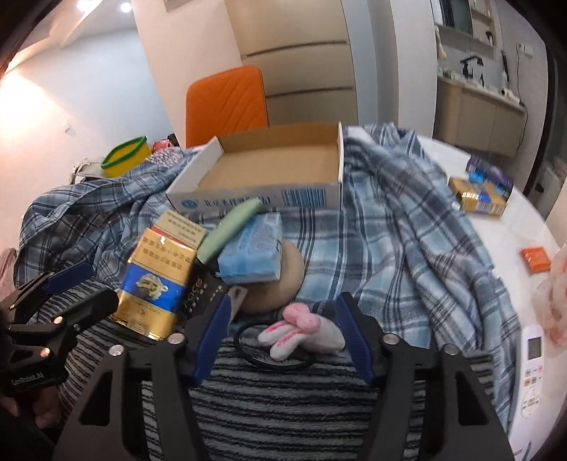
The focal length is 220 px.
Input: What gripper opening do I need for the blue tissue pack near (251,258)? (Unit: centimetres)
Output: 4.6 cm.
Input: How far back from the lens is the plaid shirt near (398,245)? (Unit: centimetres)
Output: 18.2 cm.
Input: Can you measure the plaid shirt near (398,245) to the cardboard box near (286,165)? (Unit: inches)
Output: 8.4 in.
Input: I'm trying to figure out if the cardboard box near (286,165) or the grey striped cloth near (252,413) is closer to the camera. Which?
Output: The grey striped cloth.
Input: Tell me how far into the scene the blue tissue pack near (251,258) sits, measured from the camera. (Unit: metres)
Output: 0.145 m.
